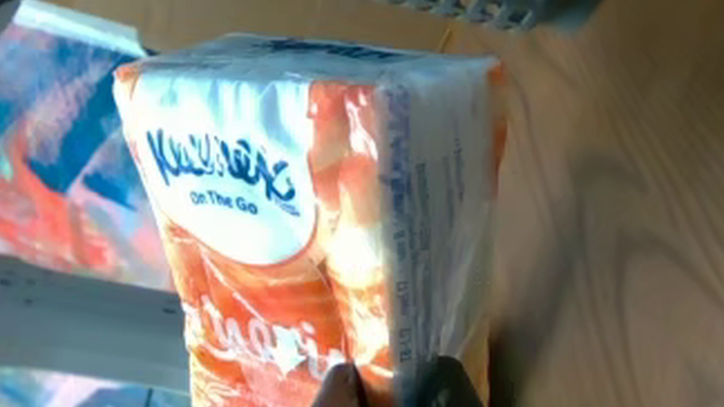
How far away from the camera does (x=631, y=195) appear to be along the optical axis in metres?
0.43

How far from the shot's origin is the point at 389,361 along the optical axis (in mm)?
85

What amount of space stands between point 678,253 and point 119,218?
924 mm

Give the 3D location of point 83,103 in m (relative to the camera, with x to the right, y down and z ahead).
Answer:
(-0.394, -0.143, 1.037)

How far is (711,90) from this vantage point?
378 mm

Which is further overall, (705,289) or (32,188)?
(32,188)

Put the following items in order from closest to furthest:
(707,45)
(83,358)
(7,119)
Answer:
(707,45) < (83,358) < (7,119)

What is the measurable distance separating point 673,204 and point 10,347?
15.76 inches

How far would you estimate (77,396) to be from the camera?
1.17 meters

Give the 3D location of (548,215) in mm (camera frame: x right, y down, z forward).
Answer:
(137, 9, 529)

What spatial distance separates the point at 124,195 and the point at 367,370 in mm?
1080

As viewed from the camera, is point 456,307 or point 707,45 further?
point 707,45

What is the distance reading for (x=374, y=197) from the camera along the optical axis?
0.08 metres

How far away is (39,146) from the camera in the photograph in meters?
1.07

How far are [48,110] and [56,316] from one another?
2.179ft

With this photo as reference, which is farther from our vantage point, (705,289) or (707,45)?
(707,45)

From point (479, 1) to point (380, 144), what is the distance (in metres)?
0.49

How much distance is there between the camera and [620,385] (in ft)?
1.27

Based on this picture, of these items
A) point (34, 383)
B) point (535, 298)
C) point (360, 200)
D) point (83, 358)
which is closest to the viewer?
point (360, 200)

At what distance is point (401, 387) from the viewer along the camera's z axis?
8.6 cm

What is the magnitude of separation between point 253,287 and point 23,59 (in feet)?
3.40

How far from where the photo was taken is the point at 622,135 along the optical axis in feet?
1.50

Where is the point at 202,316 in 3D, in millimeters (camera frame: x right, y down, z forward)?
(-23, 16, 106)
